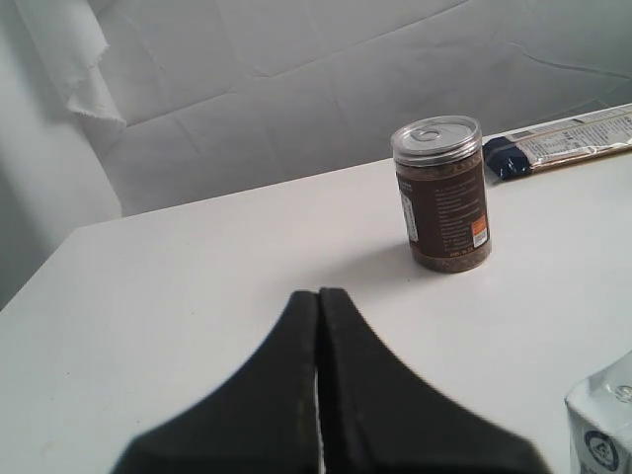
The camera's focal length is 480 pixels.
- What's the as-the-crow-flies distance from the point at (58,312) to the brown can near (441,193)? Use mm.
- 422 mm.
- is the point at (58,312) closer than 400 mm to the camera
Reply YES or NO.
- NO.
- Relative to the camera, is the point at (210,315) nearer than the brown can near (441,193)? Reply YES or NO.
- NO.
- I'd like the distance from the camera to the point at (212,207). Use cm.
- 66.2 cm.
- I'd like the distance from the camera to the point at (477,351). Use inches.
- 13.5 in.
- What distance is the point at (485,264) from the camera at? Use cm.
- 41.7 cm.
